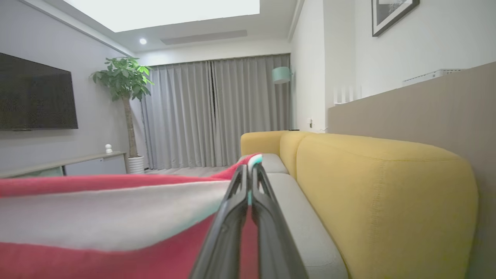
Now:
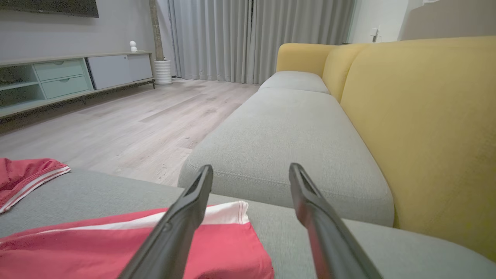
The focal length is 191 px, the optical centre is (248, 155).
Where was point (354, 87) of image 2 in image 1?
[303, 168]
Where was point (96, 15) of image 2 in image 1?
[75, 127]
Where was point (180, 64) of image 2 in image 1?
[152, 157]
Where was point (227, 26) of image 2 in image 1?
[195, 123]
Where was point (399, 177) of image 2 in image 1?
[342, 241]
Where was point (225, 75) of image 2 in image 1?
[196, 161]
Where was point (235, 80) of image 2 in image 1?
[205, 165]
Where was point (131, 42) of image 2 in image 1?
[107, 145]
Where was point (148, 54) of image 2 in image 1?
[123, 154]
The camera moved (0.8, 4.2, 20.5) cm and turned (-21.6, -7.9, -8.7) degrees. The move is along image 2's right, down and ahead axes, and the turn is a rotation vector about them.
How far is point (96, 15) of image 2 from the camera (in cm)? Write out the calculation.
Same point in image 1: (75, 127)
Lens distortion: too large to triangulate
Depth by eye ≈ 201.2 cm
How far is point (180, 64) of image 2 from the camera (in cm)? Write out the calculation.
Same point in image 1: (152, 157)
Lens distortion: small
Without the rotation = (152, 157) rotated by (21.6, 7.9, 8.7) degrees = (183, 71)
Shift in y = 71 - 64 = 7 px, too small to triangulate
Depth by eye ≈ 355.4 cm
